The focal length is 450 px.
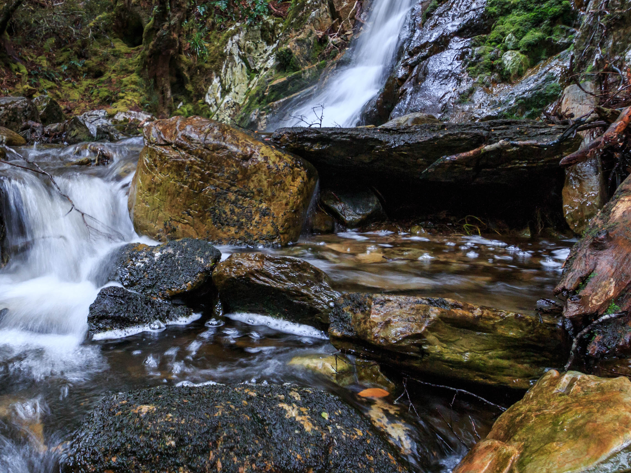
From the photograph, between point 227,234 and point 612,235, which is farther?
point 227,234

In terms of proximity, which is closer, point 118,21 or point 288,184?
point 288,184

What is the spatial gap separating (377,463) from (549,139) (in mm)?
3449

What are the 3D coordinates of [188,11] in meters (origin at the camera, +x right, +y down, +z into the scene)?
(-3.16, -5.58, 10.38)

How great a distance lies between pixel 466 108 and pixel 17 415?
6000mm

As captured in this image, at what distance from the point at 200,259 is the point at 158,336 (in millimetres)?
659

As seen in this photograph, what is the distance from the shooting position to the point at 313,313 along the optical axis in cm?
337

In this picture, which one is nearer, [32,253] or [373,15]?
[32,253]

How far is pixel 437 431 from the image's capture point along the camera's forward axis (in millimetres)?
2488

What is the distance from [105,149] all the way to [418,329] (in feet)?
20.9

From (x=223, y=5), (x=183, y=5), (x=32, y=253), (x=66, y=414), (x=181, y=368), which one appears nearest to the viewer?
(x=66, y=414)

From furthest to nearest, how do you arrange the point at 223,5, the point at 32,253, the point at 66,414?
the point at 223,5 > the point at 32,253 > the point at 66,414

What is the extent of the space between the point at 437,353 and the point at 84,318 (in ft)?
8.78

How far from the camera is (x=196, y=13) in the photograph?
37.3 ft

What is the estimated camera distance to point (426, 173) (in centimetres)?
481

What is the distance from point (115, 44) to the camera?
1266cm

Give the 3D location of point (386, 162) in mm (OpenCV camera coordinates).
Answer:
(760, -837, 4921)

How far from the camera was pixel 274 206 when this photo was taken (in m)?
4.73

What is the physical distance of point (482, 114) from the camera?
605 centimetres

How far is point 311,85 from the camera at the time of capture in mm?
9171

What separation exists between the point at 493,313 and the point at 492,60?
5.00 meters

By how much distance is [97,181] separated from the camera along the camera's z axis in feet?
18.8

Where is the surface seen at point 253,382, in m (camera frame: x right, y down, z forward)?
(-0.40, 0.88, 2.83)
